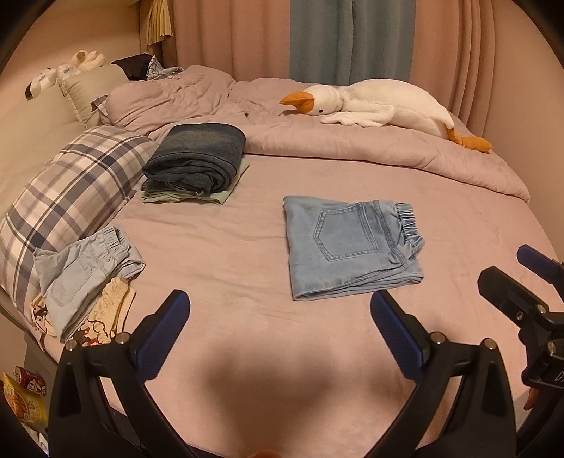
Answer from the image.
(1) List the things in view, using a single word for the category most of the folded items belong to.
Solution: Clothes
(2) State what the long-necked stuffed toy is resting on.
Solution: The bunched pink duvet
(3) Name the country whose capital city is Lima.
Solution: Lima is the capital of Peru.
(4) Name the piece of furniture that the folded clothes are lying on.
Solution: A bed
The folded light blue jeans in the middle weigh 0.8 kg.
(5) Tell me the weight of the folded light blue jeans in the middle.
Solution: The folded light blue jeans weigh 0.8 kg.
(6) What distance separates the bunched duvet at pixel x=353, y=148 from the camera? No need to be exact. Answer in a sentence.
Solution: Along the camera's viewing axis, the bunched duvet at pixel x=353, y=148 is 533 millimetres out.
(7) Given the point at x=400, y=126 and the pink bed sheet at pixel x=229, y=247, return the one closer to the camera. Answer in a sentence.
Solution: Of the two, the point at x=400, y=126 and the pink bed sheet at pixel x=229, y=247, the one nearest the camera is the pink bed sheet at pixel x=229, y=247.
